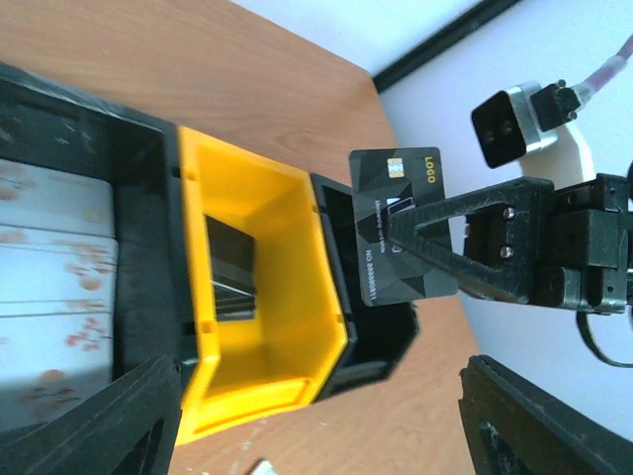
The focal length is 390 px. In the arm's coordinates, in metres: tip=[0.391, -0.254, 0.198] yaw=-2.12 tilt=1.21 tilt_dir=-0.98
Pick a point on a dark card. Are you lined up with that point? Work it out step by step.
Dark card: at (394, 180)
Spot straight below the gripper: (56, 436)
Offset right in the image ≈ 0.078 m
Offset up in the image ≈ 0.125 m
Image right, in the arm's axes = (cos(yaw), sin(yaw)) = (cos(-2.12), sin(-2.12)) = (-0.522, -0.853)
Image up, in the arm's axes = (-sin(yaw), cos(yaw)) = (0.853, -0.522)
Move = offset right × image right + offset up × image up = 0.078 × (-0.522, -0.853) + 0.125 × (0.853, -0.522) = (0.066, -0.132) m
Target = tip + move = (0.391, -0.254) + (0.066, -0.132) = (0.457, -0.386) m
Length of the move = √(0.066² + (-0.132)²) = 0.148 m
Lined up (within 0.02 m)? 0.148 ≥ 0.02, so no
